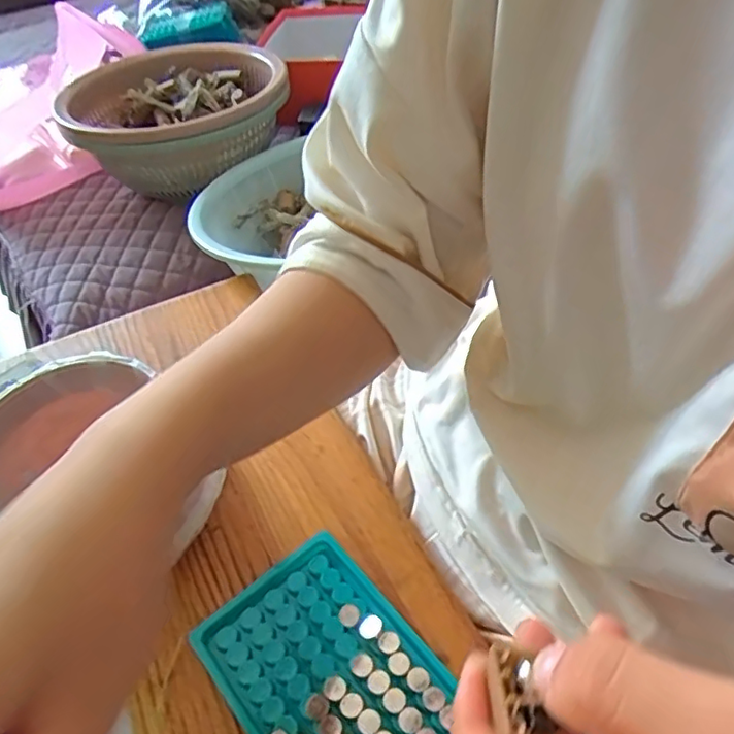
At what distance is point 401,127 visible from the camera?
0.255m

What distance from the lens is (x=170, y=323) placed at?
51.1 centimetres

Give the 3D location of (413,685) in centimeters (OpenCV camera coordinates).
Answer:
(2.4, 16.0, 30.4)

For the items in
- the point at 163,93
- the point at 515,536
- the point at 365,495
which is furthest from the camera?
the point at 163,93

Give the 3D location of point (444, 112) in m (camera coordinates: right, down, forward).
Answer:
(0.033, -0.106, 0.253)

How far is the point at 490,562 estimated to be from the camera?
1.164 feet

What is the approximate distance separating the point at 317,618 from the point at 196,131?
549mm

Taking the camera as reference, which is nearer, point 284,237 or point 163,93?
point 284,237

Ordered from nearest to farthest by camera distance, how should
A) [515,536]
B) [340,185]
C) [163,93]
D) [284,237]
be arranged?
[340,185] → [515,536] → [284,237] → [163,93]

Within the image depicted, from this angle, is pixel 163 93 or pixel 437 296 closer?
pixel 437 296

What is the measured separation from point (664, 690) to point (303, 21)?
1022 millimetres

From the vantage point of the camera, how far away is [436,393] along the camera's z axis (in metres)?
0.404

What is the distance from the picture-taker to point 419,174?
27.0 cm

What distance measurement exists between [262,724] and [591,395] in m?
0.227

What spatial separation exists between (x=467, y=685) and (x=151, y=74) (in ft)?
2.795

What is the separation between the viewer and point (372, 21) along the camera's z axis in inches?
9.87

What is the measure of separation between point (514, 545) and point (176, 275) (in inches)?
20.89

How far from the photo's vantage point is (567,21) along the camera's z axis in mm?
209

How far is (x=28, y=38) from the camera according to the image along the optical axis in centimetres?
121.9

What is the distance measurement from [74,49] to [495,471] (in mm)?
779

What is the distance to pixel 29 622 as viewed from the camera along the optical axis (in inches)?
5.80

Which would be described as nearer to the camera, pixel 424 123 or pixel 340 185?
pixel 424 123

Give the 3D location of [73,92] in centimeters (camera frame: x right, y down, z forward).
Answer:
(-36.1, -33.8, 74.4)
